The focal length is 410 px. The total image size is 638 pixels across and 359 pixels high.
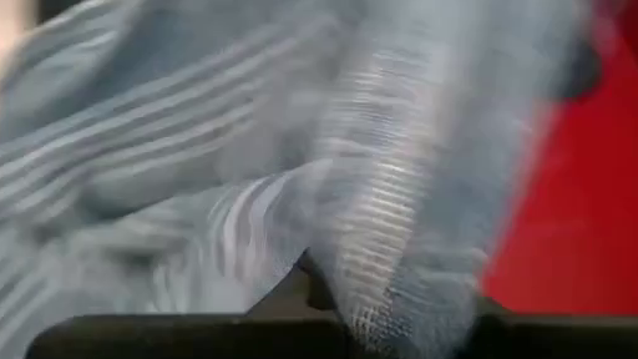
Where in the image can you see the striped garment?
(378,264)

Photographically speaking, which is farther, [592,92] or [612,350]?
[592,92]

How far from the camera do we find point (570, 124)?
1.685 feet

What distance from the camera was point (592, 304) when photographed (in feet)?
1.493

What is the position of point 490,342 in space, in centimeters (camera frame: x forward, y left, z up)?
(4.0, -1.7, -1.6)

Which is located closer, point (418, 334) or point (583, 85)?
point (418, 334)

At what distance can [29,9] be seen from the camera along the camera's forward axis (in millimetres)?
536

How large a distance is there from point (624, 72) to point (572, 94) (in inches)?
3.58

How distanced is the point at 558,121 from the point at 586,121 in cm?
3.6

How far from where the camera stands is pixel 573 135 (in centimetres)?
50.9

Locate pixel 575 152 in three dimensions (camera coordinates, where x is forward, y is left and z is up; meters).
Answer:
(0.503, -0.322, 0.034)

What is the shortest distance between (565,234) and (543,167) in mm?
84

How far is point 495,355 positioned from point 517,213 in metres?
0.494

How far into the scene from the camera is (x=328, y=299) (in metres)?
0.063

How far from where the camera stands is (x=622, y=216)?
1.581 ft

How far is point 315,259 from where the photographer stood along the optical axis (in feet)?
0.251

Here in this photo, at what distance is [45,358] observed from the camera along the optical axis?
0.115 feet

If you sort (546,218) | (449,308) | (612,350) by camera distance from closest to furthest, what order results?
(612,350), (449,308), (546,218)
